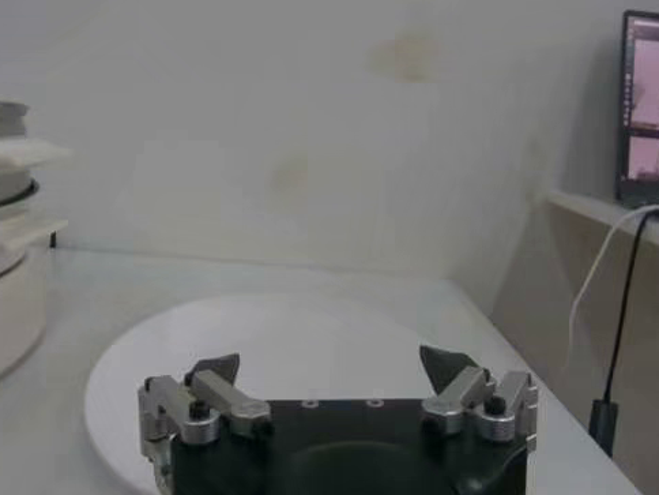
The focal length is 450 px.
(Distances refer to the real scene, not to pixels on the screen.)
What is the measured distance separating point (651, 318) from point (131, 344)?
2.845ft

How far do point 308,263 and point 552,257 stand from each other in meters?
0.412

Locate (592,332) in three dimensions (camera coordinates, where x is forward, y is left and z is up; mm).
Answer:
(820, -474, -153)

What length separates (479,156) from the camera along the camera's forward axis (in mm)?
700

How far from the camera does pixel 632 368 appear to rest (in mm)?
852

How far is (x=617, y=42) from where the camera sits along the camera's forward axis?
26.62 inches

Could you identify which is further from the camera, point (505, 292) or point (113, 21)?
point (505, 292)

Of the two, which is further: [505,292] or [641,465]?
[641,465]

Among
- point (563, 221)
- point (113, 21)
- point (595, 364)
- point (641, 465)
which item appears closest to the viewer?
point (113, 21)

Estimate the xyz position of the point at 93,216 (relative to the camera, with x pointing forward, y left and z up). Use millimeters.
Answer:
(661, 358, 47)

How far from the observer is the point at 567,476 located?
0.347 meters

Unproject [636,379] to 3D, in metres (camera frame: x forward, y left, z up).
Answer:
(0.860, -0.580, -0.250)

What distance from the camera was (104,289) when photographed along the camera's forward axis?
0.555 meters

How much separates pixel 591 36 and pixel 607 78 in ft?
0.224

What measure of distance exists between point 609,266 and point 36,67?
3.093 feet

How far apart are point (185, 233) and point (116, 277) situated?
127mm

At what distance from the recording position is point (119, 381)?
35.1 centimetres

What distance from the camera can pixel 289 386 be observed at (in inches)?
15.60

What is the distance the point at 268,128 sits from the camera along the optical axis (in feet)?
2.137

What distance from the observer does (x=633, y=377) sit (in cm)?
85.8

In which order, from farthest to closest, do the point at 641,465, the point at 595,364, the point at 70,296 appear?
the point at 641,465
the point at 595,364
the point at 70,296

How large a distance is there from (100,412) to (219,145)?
433mm

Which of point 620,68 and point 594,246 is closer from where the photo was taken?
point 620,68
